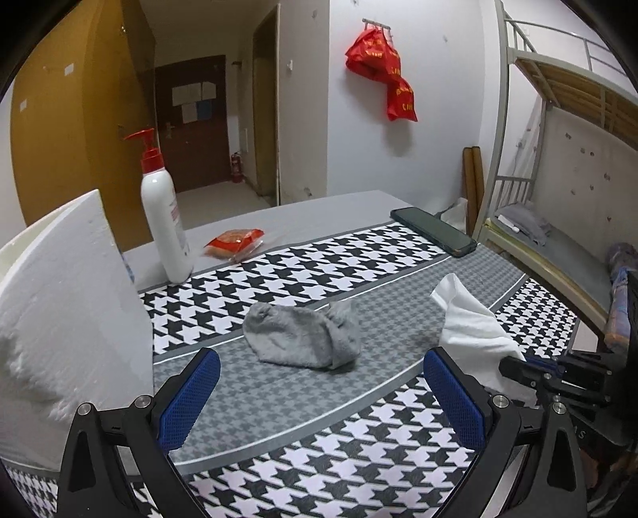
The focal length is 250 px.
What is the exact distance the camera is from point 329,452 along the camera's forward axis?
0.14m

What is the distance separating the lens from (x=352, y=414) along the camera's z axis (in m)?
0.17

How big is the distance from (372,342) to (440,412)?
0.303 feet

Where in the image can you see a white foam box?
[60,318]

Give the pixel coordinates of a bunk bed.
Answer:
[570,254]

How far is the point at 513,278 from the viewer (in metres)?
0.30

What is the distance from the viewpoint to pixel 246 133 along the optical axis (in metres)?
2.61

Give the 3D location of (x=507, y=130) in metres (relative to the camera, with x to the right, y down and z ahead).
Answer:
(1.603, -1.263, 1.358)

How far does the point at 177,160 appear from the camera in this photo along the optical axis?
2821 millimetres

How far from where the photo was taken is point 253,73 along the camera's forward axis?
1.85m

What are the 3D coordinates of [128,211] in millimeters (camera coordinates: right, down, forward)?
(-1374, -468, 1305)

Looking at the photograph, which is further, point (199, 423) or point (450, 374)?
point (199, 423)

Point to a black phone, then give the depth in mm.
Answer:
(435, 230), 383 mm

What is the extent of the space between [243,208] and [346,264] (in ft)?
7.92

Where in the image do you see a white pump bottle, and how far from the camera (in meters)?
(166, 214), 0.235 meters

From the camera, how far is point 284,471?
5.06 inches

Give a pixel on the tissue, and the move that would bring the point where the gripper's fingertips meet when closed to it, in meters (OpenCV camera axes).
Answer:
[470, 318], offset (0.120, -0.002, 0.038)

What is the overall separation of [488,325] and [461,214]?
2.06 m

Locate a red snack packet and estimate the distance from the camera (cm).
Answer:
(235,240), 32.5 cm

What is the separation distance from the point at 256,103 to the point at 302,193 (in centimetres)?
141.2

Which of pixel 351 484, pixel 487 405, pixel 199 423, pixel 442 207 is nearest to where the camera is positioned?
pixel 487 405

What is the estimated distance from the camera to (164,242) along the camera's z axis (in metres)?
0.25
